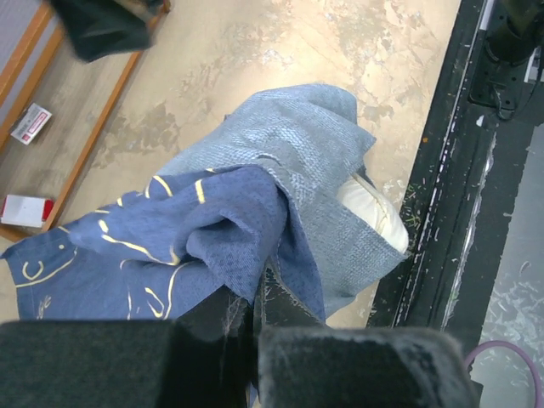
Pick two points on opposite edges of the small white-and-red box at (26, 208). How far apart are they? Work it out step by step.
Physical size: about 5.0 cm
Opposite edges: (25, 226), (28, 196)
Size in the image = sqrt((28 - 25)^2 + (226 - 196)^2) = 30 px
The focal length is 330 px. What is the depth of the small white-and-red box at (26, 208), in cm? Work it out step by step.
Depth = focal length * physical size / size in the image = 330 * 5.0 / 30 = 55.0 cm
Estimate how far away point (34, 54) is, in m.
0.614
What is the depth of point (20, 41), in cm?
44.7
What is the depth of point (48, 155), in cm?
58.9
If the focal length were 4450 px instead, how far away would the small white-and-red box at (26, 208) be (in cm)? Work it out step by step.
Depth = focal length * physical size / size in the image = 4450 * 5.0 / 30 = 741.7 cm
